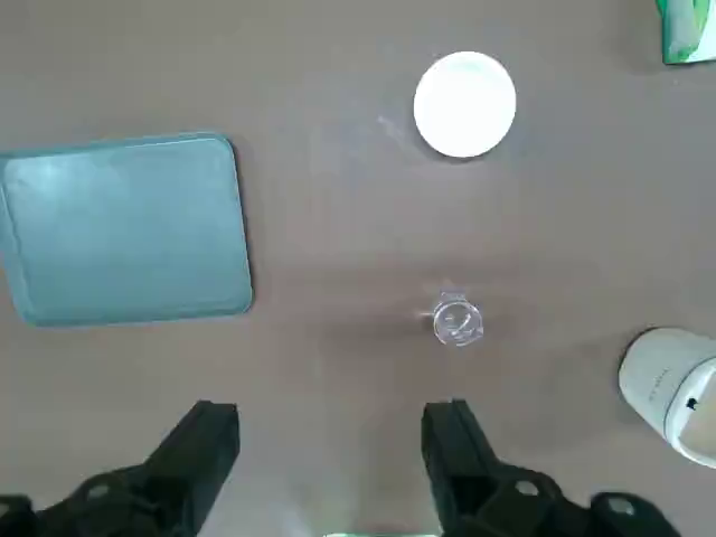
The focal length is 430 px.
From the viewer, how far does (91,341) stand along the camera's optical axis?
2.094 ft

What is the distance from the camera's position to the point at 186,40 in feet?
1.799

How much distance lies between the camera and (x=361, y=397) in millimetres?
637

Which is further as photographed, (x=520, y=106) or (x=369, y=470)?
(x=369, y=470)

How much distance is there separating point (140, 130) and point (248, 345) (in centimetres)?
32.8

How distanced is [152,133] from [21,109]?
17.8 centimetres

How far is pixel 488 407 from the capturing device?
632 millimetres

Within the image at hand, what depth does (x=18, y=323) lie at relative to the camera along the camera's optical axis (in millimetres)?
637

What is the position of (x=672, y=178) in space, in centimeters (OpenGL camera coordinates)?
(40.4, 12.3, -55.6)

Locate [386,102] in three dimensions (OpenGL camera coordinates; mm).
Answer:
(32, 219, -553)

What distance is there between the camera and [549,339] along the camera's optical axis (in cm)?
60.8

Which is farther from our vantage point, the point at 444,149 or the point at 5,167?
the point at 5,167

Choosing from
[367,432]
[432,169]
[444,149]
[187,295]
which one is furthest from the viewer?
[367,432]

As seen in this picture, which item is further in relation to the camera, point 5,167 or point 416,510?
point 416,510

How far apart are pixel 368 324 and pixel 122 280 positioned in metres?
0.353

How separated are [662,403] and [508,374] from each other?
185 mm

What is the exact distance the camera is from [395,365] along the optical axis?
0.625 m

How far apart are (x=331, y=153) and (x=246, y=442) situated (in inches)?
17.61

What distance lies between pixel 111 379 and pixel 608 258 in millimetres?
737

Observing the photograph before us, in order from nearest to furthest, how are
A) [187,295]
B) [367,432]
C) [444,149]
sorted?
[444,149], [187,295], [367,432]

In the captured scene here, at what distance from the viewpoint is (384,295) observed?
605 mm

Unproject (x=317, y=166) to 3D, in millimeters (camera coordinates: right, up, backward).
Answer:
(-59, 142, -573)

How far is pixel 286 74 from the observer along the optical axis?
551mm
